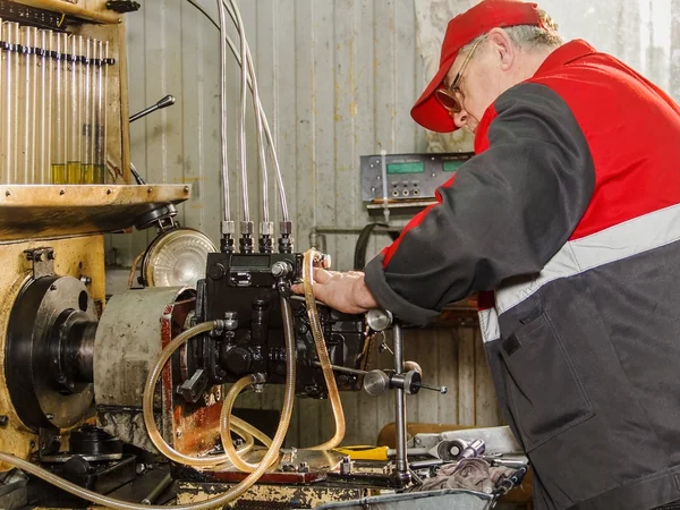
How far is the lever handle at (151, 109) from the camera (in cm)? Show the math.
Edge pixels: (129, 117), (175, 97)
Physical size ≈ 15.8 cm
Apparent size = sqrt((175 - 129)^2 + (117 - 97)^2) = 50 px
Focal length ≈ 810 px
Depth = focal length * physical size / apparent size = 810 * 15.8 / 50 = 256.0 cm
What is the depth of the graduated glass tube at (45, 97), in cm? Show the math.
Edge pixels: (47, 31), (43, 184)
Physical size ≈ 39.9 cm
Apparent size = sqrt((47 - 43)^2 + (184 - 31)^2) = 153 px
Depth = focal length * physical size / apparent size = 810 * 39.9 / 153 = 211.2 cm
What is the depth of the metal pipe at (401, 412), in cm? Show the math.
Edge pixels: (398, 324), (402, 480)
Physical size ≈ 31.8 cm
Apparent size = sqrt((402 - 398)^2 + (480 - 324)^2) = 156 px
Depth = focal length * physical size / apparent size = 810 * 31.8 / 156 = 165.1 cm
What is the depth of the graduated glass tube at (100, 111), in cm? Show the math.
Edge pixels: (101, 40), (99, 183)
Physical size ≈ 40.0 cm
Apparent size = sqrt((101 - 99)^2 + (183 - 40)^2) = 143 px
Depth = focal length * physical size / apparent size = 810 * 40.0 / 143 = 226.6 cm
